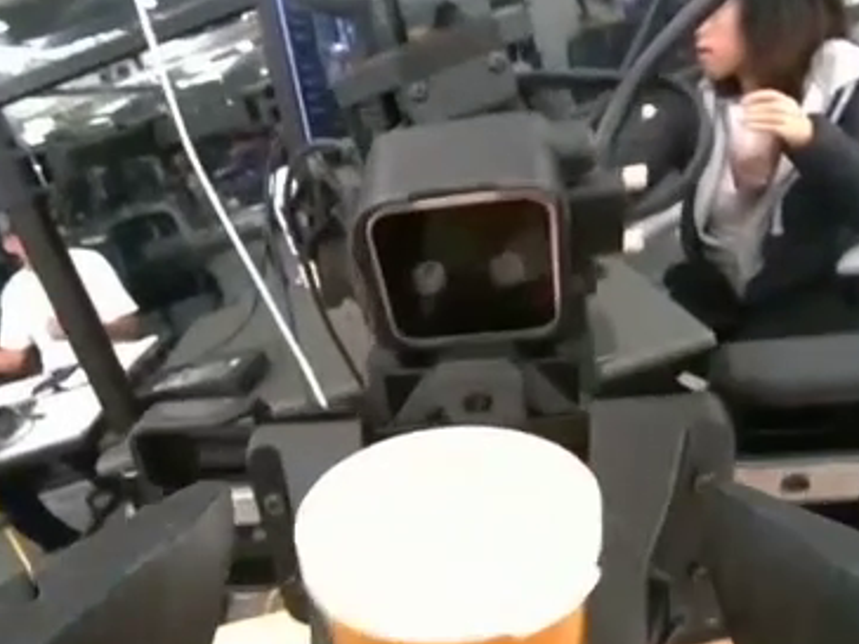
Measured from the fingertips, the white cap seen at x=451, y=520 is 3 millimetres away.
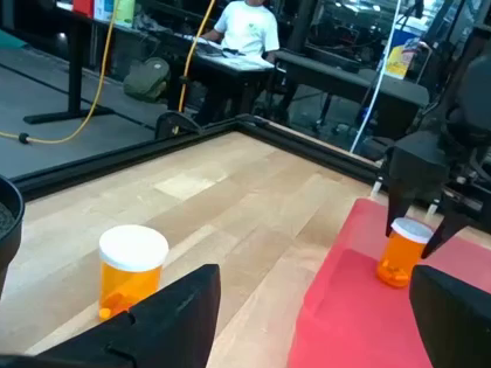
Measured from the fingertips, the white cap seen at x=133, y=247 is 173 millimetres away.
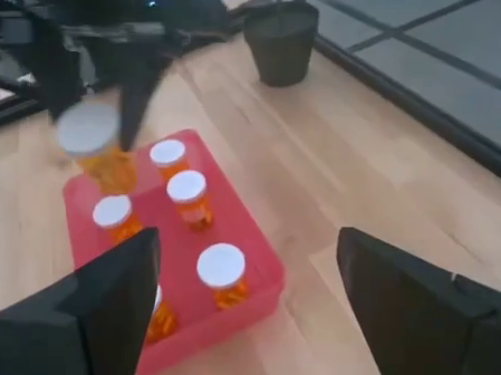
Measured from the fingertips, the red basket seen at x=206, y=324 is 229 millimetres away.
